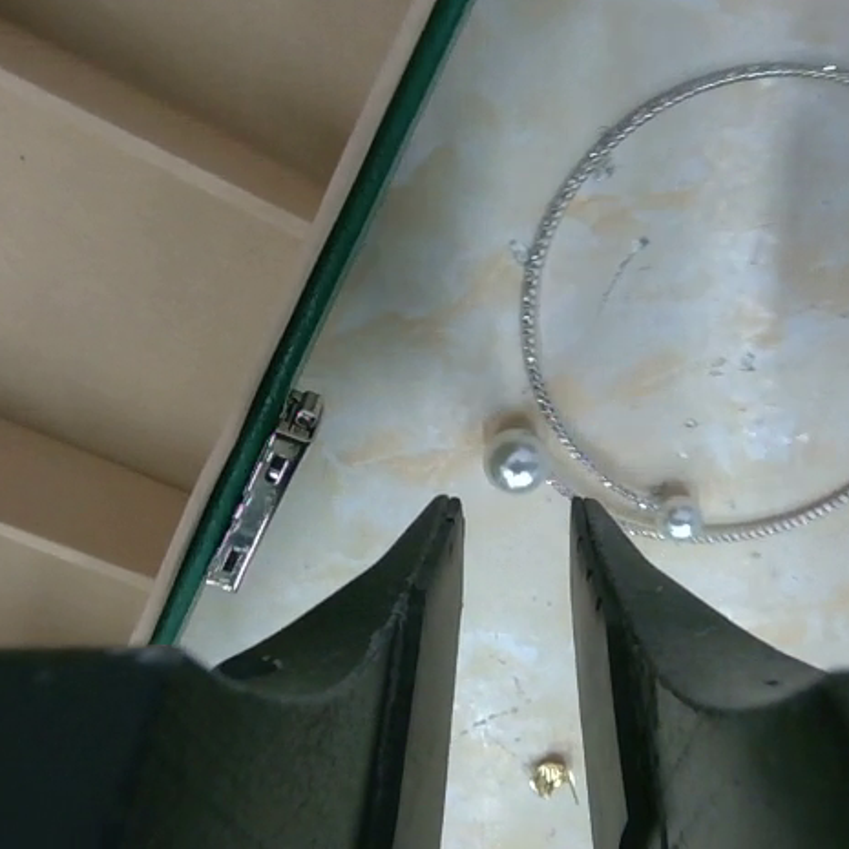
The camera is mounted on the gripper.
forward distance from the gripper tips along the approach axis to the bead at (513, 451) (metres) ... 0.03
